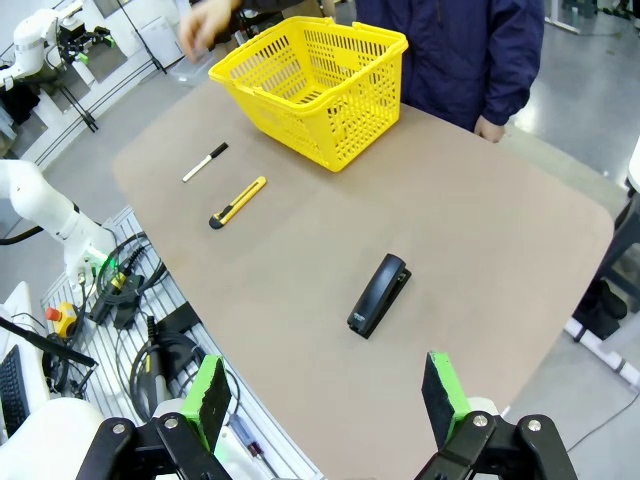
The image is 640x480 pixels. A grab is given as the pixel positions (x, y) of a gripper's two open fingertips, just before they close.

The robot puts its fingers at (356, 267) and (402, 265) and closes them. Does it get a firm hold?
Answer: No

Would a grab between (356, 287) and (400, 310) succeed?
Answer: Yes

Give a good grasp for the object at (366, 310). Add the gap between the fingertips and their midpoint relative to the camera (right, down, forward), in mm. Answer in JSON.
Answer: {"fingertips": [[354, 298], [403, 297]], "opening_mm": 69, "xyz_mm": [82, 69, 503]}

